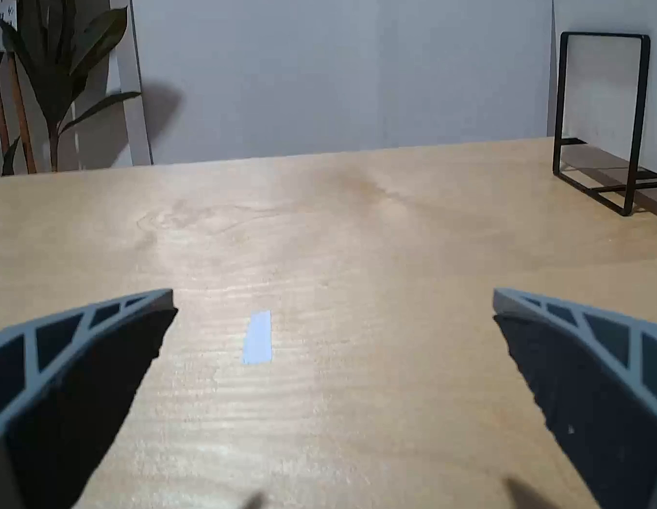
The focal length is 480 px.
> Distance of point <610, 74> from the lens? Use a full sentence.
From the viewpoint of this photo, point <610, 74> is 0.346 meters away.
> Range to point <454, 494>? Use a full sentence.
The distance between the lens and point <454, 494> is 0.163 meters.
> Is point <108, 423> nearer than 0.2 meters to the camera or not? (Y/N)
Y
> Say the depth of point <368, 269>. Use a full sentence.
In this image, the depth of point <368, 269> is roughly 0.306 meters.
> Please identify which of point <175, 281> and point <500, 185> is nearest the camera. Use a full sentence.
The nearer to the camera, of point <175, 281> and point <500, 185>, is point <175, 281>.
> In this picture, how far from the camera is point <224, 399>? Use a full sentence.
Measured from the camera, point <224, 399> is 0.212 meters away.
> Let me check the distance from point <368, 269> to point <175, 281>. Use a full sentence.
A straight line from point <368, 269> to point <175, 281> would be 0.124 meters long.
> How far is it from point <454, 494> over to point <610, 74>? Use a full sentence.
distance from point <454, 494> to point <610, 74> is roughly 0.344 meters
